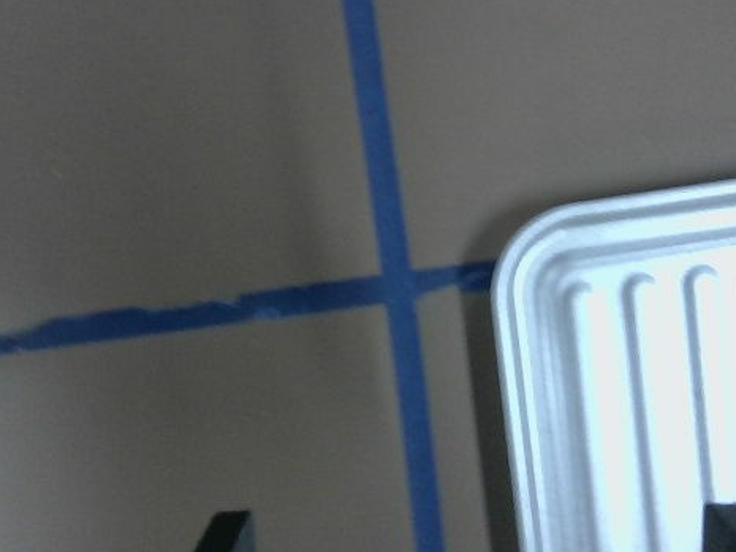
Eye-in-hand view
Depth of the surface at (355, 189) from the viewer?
Somewhere near 23.5 centimeters.
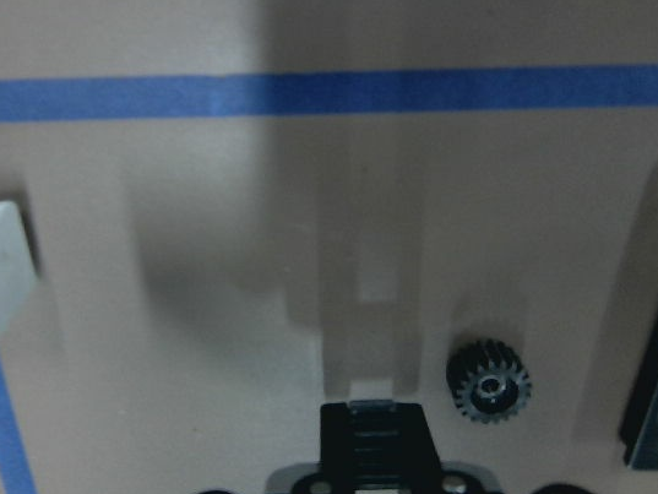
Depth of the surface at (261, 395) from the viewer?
Somewhere near 17.4 centimeters.
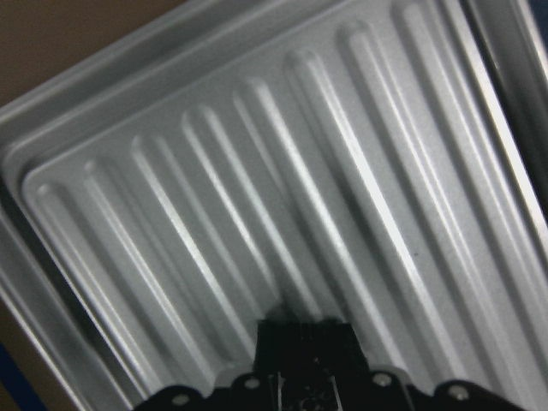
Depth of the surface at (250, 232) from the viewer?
Somewhere near 14.7 centimeters.
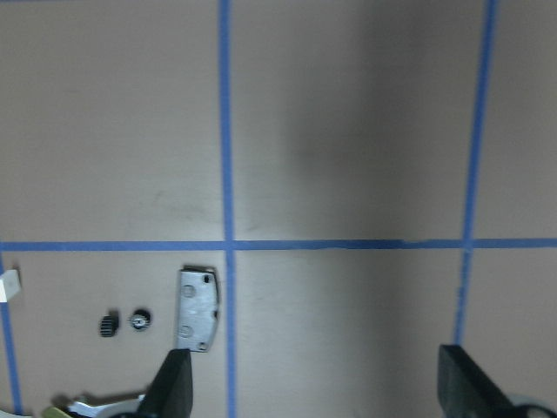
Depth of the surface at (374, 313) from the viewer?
Somewhere near 43.8 centimeters.
